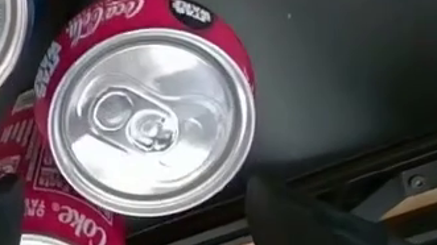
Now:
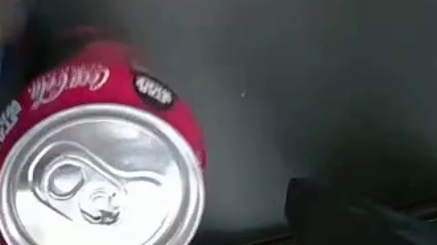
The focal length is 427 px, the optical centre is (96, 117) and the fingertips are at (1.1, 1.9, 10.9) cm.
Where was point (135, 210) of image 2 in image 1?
[186, 132]
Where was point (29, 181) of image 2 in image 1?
[79, 117]
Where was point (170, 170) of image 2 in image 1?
[218, 88]
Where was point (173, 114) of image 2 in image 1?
[214, 32]
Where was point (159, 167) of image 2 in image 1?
[205, 87]
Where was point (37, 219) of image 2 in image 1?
[92, 154]
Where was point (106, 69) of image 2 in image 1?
out of view
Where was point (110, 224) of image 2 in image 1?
[163, 150]
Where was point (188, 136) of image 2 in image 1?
[232, 52]
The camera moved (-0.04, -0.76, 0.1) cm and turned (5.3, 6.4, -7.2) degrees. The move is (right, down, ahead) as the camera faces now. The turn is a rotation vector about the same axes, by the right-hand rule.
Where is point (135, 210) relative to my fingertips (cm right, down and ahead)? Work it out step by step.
Match in image 1: (186, 132)
Lens distortion: small
Without the rotation = (186, 132) rotated by (-5.3, -6.4, 7.2) degrees = (133, 179)
Disparity in y = 179 - 210 = -31 px
Pixels from centre = 179 - 117 = 62 px
Depth = (focal length * move down - pixels from centre * move ahead) / disparity = (427 * (-0.76) - 62 * 0.1) / (-31) = (-324.52 - 6.2) / (-31) = -330.72 / (-31) = 10.7 cm
Right of the camera = (x - centre x) * depth / focal length = (135 - 96) * 10.7 / 427 = 1.0 cm
Down from the camera = (y - centre y) * depth / focal length = (210 - 117) * 10.7 / 427 = 2.3 cm
Offset = (right, down, depth) - fingertips = (1.0, 2.3, 10.7) - (1.1, 1.9, 10.9) = (-0.1, 0.4, -0.2) cm
Between the fingers? yes
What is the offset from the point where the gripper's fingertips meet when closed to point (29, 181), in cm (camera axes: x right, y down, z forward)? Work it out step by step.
Match in image 1: (79, 117)
Lens distortion: small
Without the rotation = (79, 117) rotated by (-5.3, -6.4, 7.2) degrees = (28, 152)
Disparity in y = 152 - 181 = -29 px
Pixels from centre = 152 - 117 = 35 px
Depth = (focal length * move down - pixels from centre * move ahead) / disparity = (427 * (-0.76) - 35 * 0.1) / (-29) = (-324.52 - 3.5) / (-29) = -328.02 / (-29) = 11.3 cm
Right of the camera = (x - centre x) * depth / focal length = (29 - 96) * 11.3 / 427 = -1.8 cm
Down from the camera = (y - centre y) * depth / focal length = (181 - 117) * 11.3 / 427 = 1.7 cm
Offset = (right, down, depth) - fingertips = (-1.8, 1.7, 11.3) - (1.1, 1.9, 10.9) = (-2.9, -0.2, 0.4) cm
Between the fingers? maybe
